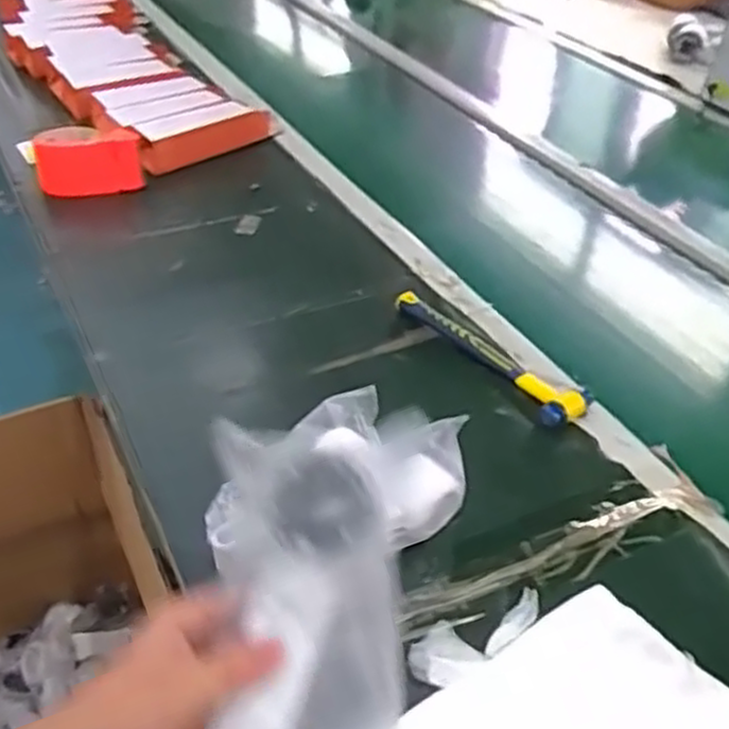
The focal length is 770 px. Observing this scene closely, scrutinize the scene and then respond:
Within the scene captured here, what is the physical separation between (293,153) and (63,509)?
66.1 centimetres

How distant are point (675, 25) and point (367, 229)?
952mm

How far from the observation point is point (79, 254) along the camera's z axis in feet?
3.313

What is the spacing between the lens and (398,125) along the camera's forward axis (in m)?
2.031

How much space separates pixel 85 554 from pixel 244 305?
17.14 inches

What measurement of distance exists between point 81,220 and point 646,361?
1.672 metres

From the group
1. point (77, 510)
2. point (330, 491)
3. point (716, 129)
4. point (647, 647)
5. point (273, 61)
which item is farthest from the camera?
point (273, 61)

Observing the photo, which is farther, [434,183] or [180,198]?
[434,183]

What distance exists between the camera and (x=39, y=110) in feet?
4.310

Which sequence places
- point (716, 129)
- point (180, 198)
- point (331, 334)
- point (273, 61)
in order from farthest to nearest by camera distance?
point (273, 61)
point (716, 129)
point (180, 198)
point (331, 334)

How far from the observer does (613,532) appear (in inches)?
25.42

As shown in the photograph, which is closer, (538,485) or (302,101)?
(538,485)

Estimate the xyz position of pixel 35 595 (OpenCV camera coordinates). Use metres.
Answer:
(-0.471, 0.330, 1.051)

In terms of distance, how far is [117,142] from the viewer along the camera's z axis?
3.544ft

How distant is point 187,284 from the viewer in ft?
3.251

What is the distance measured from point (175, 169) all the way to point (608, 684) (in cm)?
93.8

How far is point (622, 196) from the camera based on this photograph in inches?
46.43

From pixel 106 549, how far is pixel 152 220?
46.3 cm

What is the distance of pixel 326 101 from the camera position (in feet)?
6.657

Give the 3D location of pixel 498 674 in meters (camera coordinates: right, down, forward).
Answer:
(0.090, 0.207, 0.510)

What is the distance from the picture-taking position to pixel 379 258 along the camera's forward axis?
39.49 inches

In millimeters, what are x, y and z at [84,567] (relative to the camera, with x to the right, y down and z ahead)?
(-401, 289, 1060)

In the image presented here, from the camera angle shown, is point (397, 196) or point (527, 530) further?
point (397, 196)
